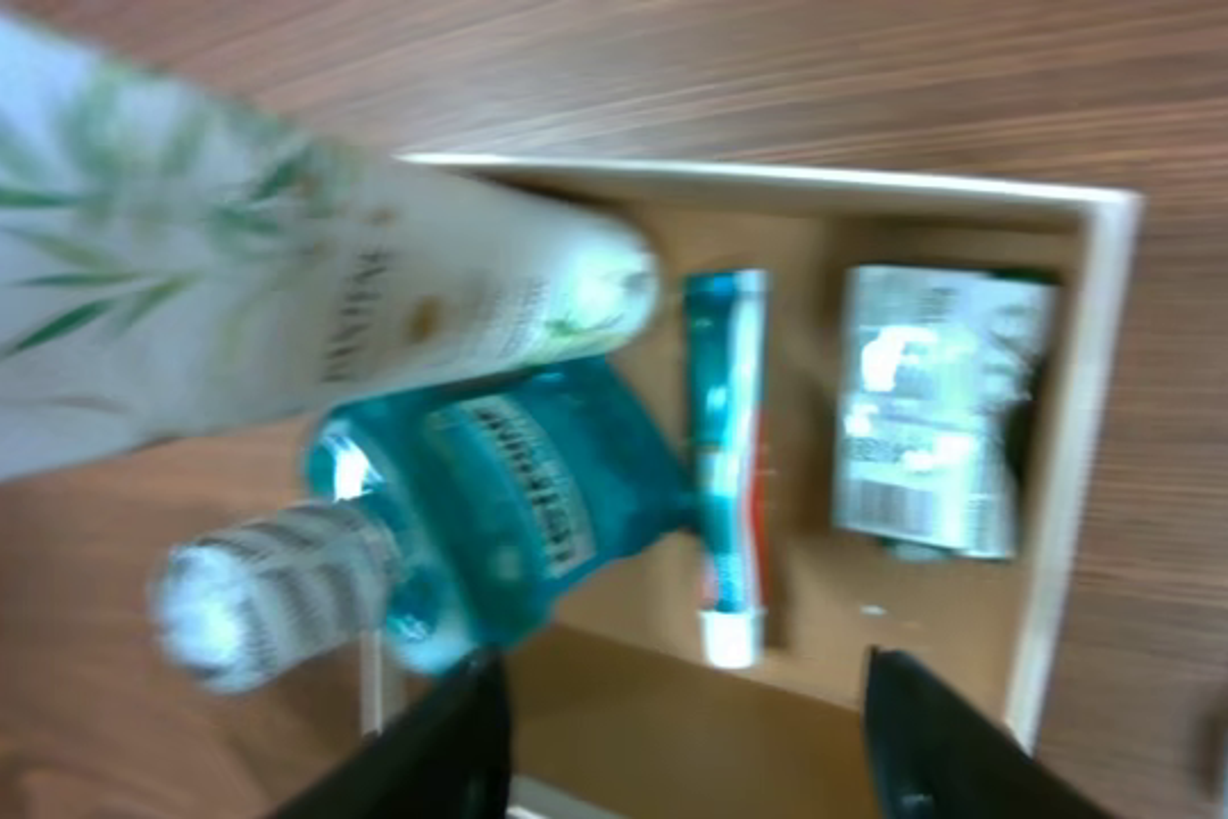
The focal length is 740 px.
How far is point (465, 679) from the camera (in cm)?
7.9
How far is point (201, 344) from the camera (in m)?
0.130
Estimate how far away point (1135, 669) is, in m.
0.240
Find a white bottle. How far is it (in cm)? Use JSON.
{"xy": [246, 274], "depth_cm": 12.9}
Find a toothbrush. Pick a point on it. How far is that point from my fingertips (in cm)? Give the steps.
Where the fingertips would meet: pixel (705, 678), depth: about 9.5 cm
Toothbrush: pixel (722, 296), depth: about 26.0 cm
Ahead = object depth - fingertip depth = 26.0 - 9.5 = 16.5 cm
Right of the fingertips: about 0.5 cm
Down from the fingertips: about -7.4 cm
Total distance = sqrt(ahead^2 + right^2 + down^2) = sqrt(16.5^2 + 0.5^2 + (-7.4)^2) = 18.1 cm
